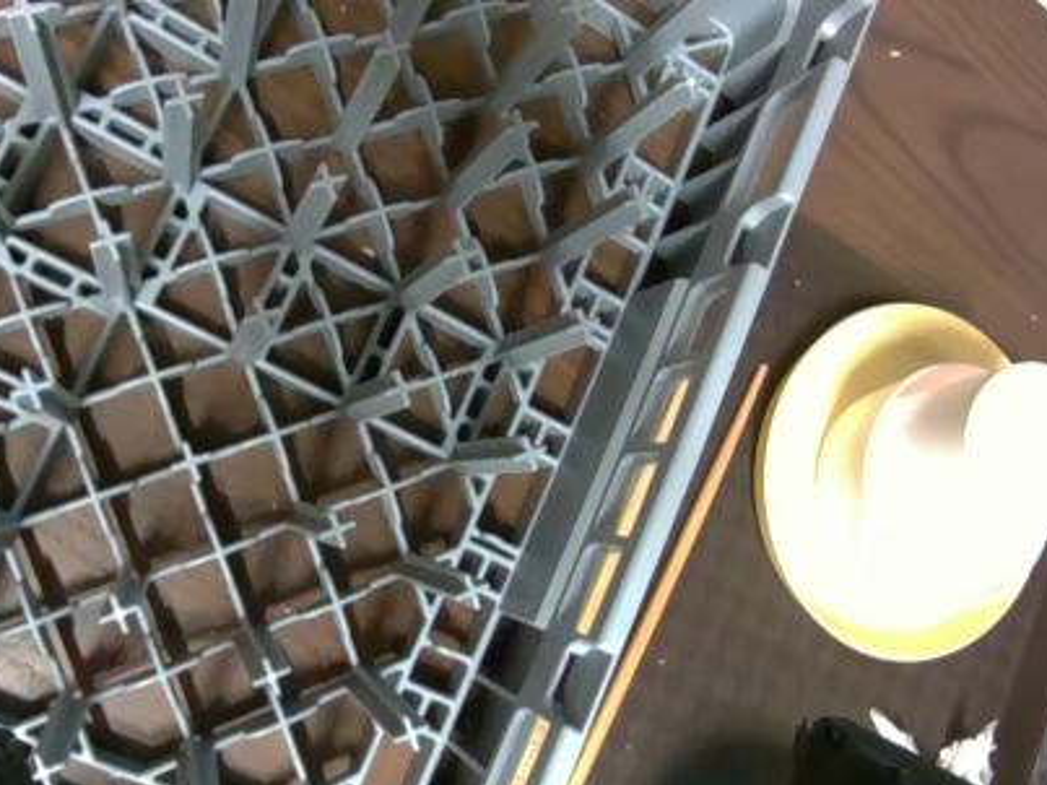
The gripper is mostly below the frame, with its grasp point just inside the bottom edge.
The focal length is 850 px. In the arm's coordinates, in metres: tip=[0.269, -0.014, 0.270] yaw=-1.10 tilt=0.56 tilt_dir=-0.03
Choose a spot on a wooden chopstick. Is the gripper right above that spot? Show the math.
Wooden chopstick: at (746, 406)
Going straight down, the gripper lands at: (213, 565)
Gap right in the picture ≈ 0.264 m
Gap up in the picture ≈ 0.077 m
Picture right, in the arm's axes = (cos(yaw), sin(yaw)) = (cos(-1.10), sin(-1.10)) = (0.454, -0.891)
Picture up, in the arm's axes = (-sin(yaw), cos(yaw)) = (0.891, 0.454)
Move = gap right × picture right + gap up × picture up = 0.264 × (0.454, -0.891) + 0.077 × (0.891, 0.454) = (0.188, -0.200) m
New position = tip + move = (0.269, -0.014) + (0.188, -0.200) = (0.457, -0.214) m
Length of the move = √(0.188² + (-0.200)²) = 0.274 m
Lined up (within 0.02 m)? 0.274 ≥ 0.02, so no
